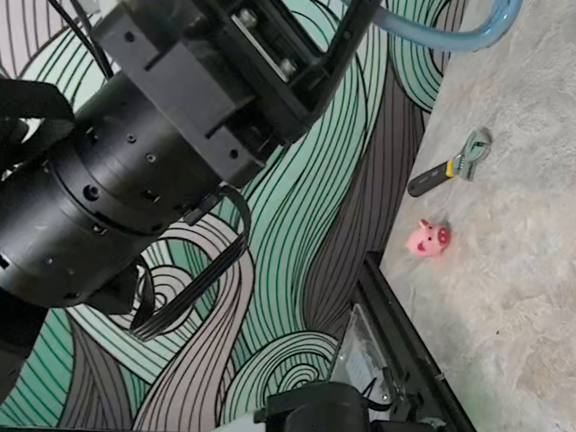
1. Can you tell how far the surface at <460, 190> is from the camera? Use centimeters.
about 48.5 cm
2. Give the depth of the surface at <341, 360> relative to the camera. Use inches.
about 28.8 in
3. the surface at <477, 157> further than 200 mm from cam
yes
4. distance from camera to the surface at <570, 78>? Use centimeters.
about 35.2 cm
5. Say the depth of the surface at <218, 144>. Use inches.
about 7.2 in
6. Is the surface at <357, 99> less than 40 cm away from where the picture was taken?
no
